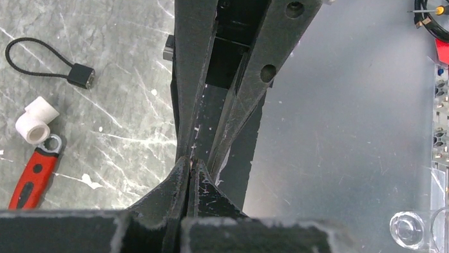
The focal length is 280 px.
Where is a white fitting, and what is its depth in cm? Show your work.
Position in the image: (31, 124)
Opposite edges: (23, 137), (51, 106)
Size in pixels = √((51 − 23)² + (137 − 106)²) = 42 px
Actual size ≈ 5.6 cm
Depth = focal length × actual size ÷ size in pixels = 280 × 5.6 ÷ 42 = 37.3 cm
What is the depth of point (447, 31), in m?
0.647
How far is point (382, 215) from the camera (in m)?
0.521
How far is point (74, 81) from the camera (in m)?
0.433
